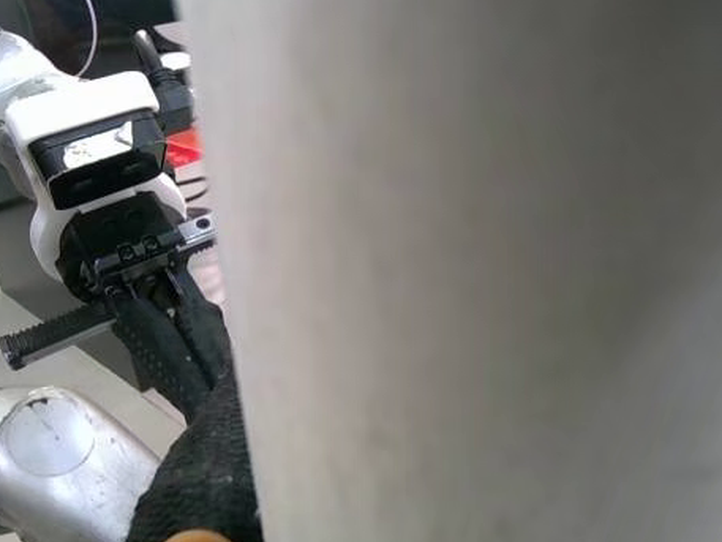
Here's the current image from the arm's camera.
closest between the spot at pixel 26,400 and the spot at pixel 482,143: spot at pixel 482,143
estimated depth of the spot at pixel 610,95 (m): 0.039
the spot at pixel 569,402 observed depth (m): 0.047
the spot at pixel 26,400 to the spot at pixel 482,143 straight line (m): 0.398
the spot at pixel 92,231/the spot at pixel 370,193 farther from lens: spot at pixel 92,231
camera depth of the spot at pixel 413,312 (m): 0.047
